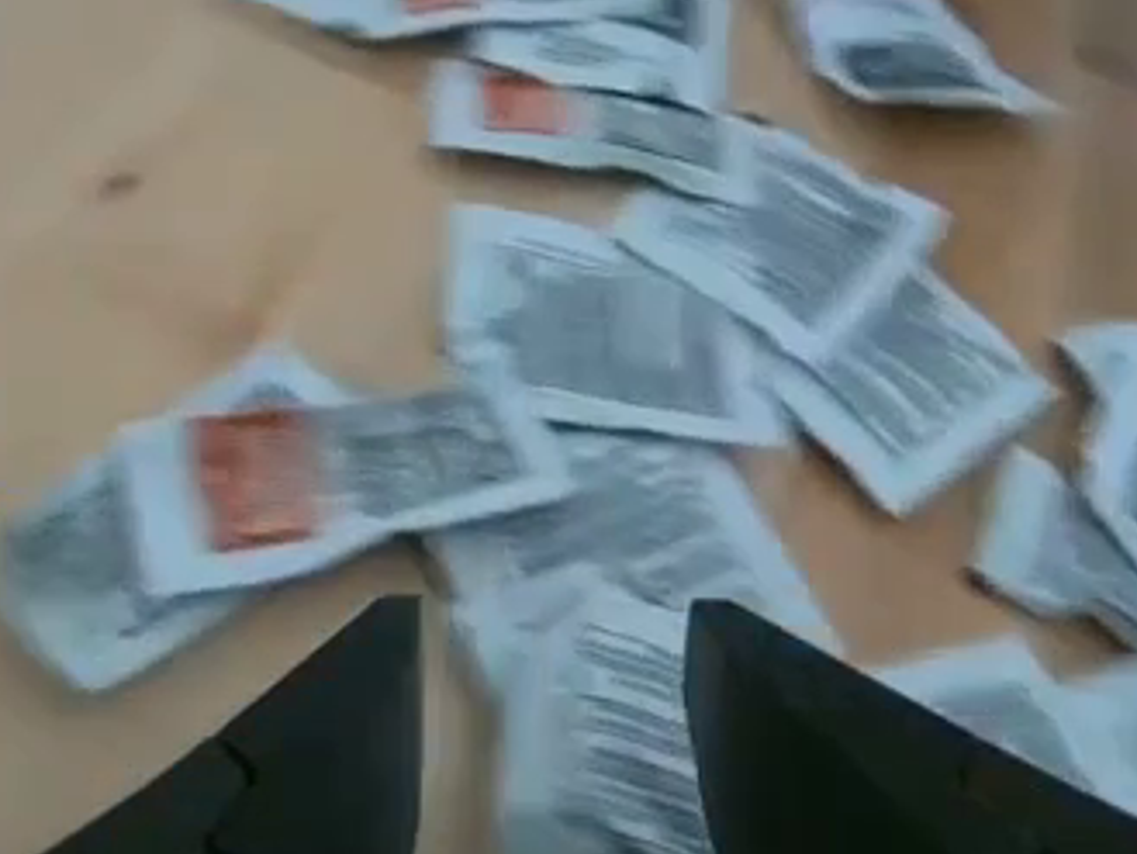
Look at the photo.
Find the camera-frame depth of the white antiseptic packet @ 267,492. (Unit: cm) 15.7
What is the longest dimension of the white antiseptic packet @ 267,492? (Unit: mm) 62
